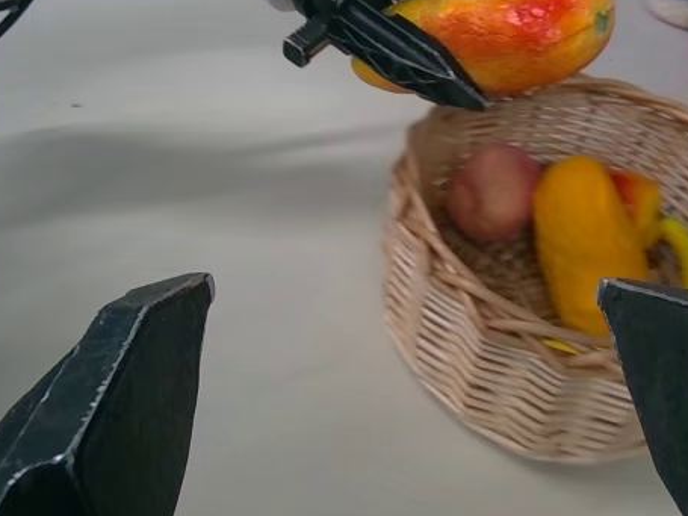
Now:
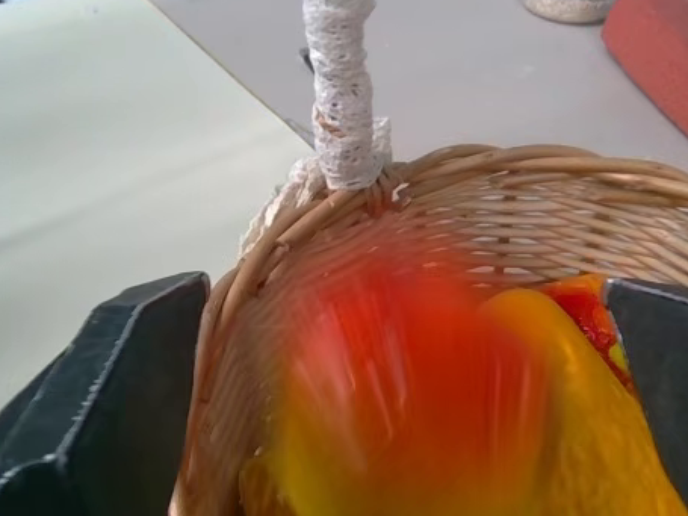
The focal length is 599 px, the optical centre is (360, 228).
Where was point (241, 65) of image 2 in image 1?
hidden
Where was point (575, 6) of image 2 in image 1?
[686, 13]
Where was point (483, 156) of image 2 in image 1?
[585, 80]
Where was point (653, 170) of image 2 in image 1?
[678, 106]
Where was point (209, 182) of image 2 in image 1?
hidden
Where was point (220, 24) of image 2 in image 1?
out of view
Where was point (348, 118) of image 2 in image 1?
hidden
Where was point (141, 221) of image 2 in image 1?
[341, 90]
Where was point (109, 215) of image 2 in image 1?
[321, 82]
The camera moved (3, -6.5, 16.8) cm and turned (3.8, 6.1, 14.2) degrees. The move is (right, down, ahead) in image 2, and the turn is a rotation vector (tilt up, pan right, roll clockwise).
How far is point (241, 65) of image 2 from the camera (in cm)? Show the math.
In image 1: hidden, so can't triangulate
Depth ≈ 47.4 cm
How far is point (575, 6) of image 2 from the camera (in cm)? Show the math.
In image 1: (686, 13)
Lens distortion: small
Corrected for the turn = (686, 13) rotated by (-3.8, -6.1, -14.2) degrees = (549, 5)
Parallax in x = 549 − 575 = -26 px
Pixels from centre = 549 − 360 = 189 px
Depth = (focal length × move right − pixels from centre × move ahead) ÷ parallax = (599 × 3 − 189 × 16.8) ÷ (-26) = (1797 − 3175.2) ÷ (-26) = -1378.2 ÷ (-26) = 53.0 cm
